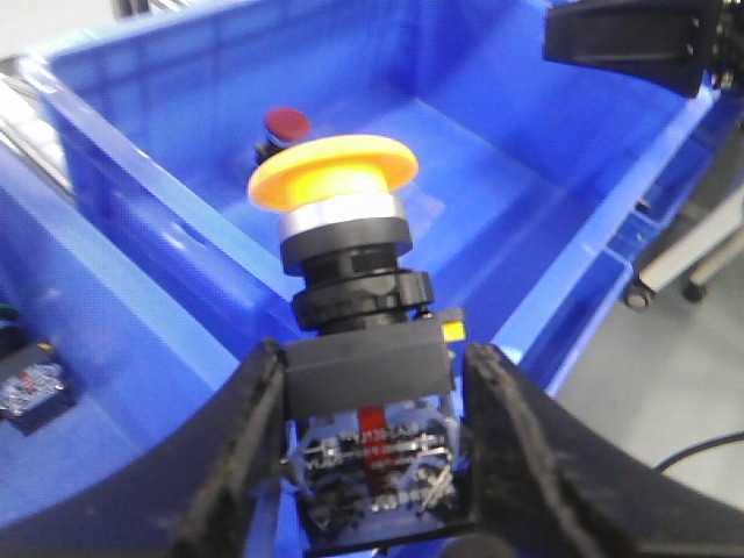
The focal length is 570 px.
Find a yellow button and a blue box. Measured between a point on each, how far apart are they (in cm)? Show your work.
Yellow button: at (340, 165), depth ≈ 11.3 cm
Blue box: at (538, 151), depth ≈ 61.4 cm
Offset in the image plane ≈ 20.6 cm
Depth offset = 61.4 - 11.3 = 50.1 cm
Straight-line distance = √(offset in the image plane² + depth offset²) = √(20.6² + 50.1²) = 54.2 cm
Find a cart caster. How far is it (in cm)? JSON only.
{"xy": [693, 291], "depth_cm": 168.9}
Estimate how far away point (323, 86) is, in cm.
58.7
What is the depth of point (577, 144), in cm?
58.3
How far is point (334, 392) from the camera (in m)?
0.105
